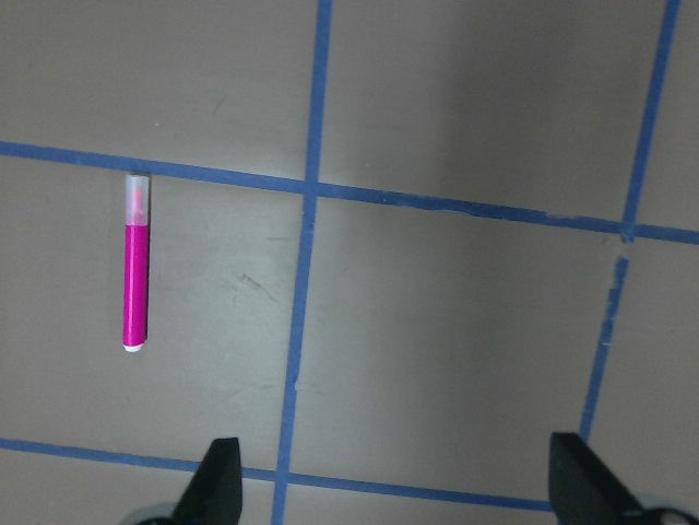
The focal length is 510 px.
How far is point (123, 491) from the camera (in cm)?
42.9
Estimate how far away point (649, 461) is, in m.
0.425
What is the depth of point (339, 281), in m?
0.392
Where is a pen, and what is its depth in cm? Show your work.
Position in the image: (134, 273)
Edges: (134, 351), (138, 175)
Size in the image = sqrt((138 - 134)**2 + (351 - 175)**2) = 176 px
True size ~ 13.6 cm
Depth = focal length * true size / size in the image = 510 * 13.6 / 176 = 39.4 cm
